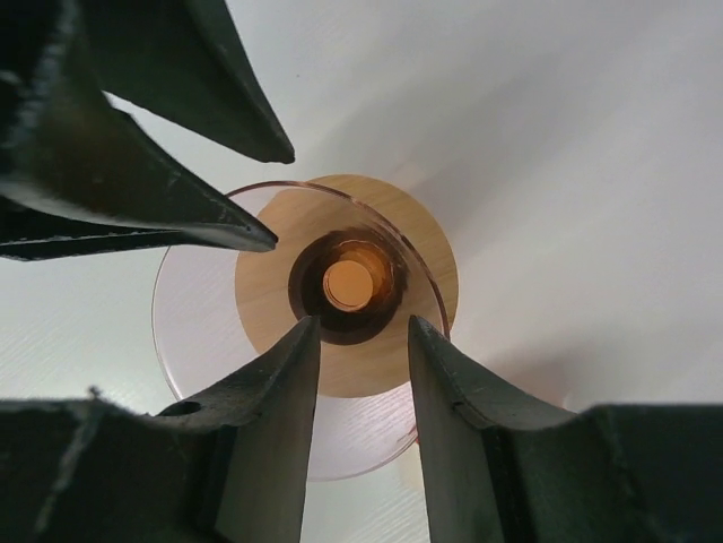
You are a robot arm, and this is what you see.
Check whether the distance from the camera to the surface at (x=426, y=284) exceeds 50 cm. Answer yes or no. No
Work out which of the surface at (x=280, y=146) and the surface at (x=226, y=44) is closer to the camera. The surface at (x=226, y=44)
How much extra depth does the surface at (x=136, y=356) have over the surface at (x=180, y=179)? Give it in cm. 29.8 cm
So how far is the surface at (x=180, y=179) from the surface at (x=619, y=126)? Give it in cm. 35.8 cm
